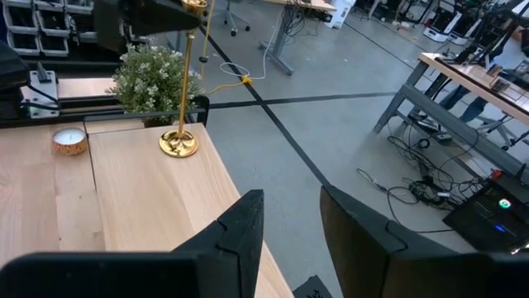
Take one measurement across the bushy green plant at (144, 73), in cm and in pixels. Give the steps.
True size ≈ 14.6 cm
Endpoints: (142, 112), (147, 46)
Apparent size = sqrt((147 - 142)^2 + (112 - 46)^2) = 66 px
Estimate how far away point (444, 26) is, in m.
5.48
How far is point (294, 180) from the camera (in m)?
1.91
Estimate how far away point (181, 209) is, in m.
0.39
